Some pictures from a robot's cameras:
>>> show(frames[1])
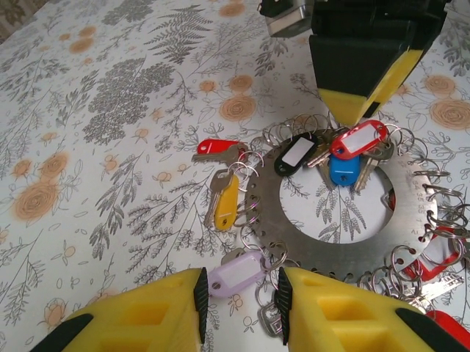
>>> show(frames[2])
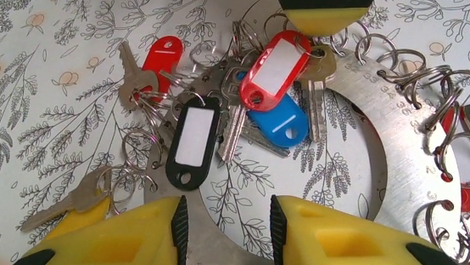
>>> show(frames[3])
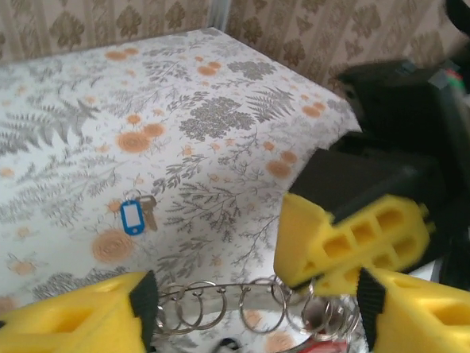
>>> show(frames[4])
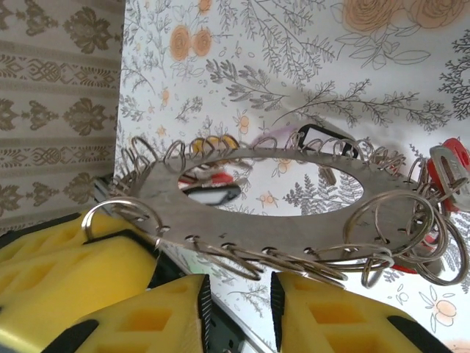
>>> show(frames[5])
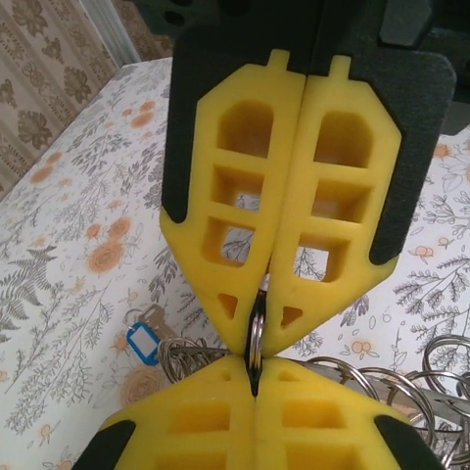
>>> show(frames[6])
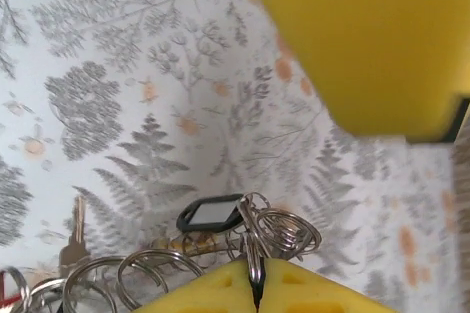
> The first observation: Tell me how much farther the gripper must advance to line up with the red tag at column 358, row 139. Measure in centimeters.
15.9
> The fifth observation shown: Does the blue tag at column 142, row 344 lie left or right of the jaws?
left
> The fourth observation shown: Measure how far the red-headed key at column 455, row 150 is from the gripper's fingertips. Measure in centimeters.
15.8
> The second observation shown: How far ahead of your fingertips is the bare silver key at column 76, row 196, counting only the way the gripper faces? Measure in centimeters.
5.8
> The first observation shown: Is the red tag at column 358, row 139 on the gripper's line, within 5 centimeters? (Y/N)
N
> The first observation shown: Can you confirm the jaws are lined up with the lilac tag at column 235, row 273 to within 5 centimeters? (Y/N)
N
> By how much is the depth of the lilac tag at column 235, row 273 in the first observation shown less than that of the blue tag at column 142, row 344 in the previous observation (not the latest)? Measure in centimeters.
13.5
